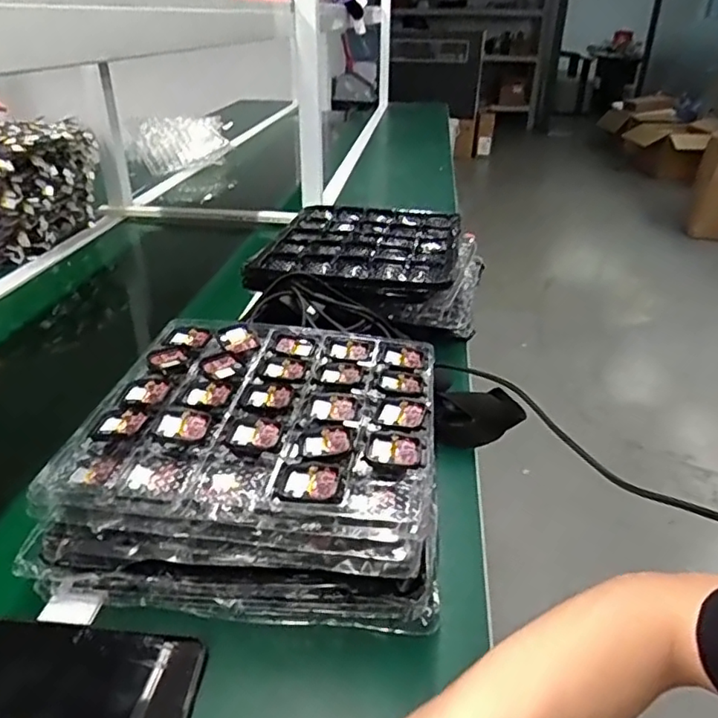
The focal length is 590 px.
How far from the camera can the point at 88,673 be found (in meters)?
0.393

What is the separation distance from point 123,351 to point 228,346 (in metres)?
0.861

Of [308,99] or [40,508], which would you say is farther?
[308,99]

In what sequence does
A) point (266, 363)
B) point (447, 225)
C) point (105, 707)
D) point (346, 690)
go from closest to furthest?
1. point (105, 707)
2. point (346, 690)
3. point (266, 363)
4. point (447, 225)

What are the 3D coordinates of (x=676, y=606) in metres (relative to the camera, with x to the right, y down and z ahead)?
(0.187, 0.146, 0.348)

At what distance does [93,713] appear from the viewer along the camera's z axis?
37.3 cm

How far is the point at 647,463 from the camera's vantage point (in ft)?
5.558

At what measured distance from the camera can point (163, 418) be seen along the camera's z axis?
19.04 inches

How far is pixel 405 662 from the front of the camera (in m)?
0.436

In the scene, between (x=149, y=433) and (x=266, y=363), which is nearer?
(x=149, y=433)

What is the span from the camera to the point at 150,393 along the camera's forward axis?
52.3 centimetres

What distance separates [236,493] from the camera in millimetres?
421

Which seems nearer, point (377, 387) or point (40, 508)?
point (40, 508)

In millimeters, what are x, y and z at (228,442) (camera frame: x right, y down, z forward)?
(-102, 65, 461)

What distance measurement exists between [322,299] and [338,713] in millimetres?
426

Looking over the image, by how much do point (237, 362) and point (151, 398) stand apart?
85 mm

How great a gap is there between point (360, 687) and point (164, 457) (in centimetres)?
22.4

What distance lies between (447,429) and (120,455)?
1.068 feet

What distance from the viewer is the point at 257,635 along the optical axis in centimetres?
43.7

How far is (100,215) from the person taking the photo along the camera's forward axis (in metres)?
1.307

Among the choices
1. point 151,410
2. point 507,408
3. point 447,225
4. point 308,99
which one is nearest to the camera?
point 151,410

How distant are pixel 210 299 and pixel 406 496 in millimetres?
1101

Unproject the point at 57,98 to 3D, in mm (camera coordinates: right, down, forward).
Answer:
(-635, -549, 1243)
